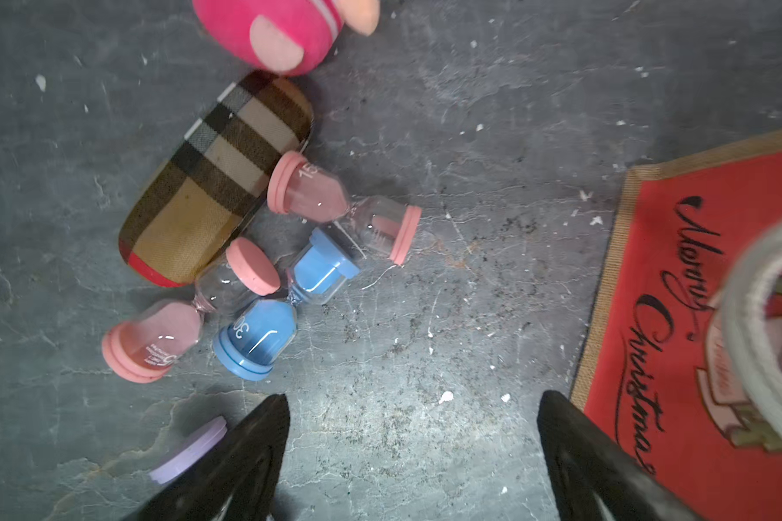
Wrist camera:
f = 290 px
In gripper-forward terms, how far away is the plaid case near <214, 180> from the tips?
1. 227 mm 2. 392 mm 3. 131 mm
Answer: 3.
In which lateral direction, left or right, does the blue hourglass near <264, 334> sit relative to the gripper?
1. right 2. left
Answer: 2.
In the wrist image, what vertical offset does the plaid case near <214, 180> have from the end effector's pointing axis?
1. 39 mm down 2. 39 mm up
Answer: 2.
distance from camera to the blue hourglass near <264, 334>?
1. 101 mm 2. 201 mm 3. 51 mm 4. 26 mm
Answer: 2.
Do we move right or left to line up with the plaid case near <214, 180>?
1. left 2. right
Answer: 1.
